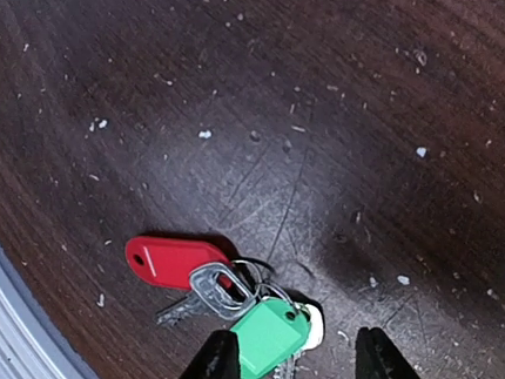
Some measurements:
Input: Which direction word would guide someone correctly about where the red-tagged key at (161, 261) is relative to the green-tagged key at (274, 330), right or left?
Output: left
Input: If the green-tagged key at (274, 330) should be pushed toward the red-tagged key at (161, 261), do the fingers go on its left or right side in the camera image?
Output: right
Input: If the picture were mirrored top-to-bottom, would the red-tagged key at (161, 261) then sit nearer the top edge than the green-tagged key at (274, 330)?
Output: no
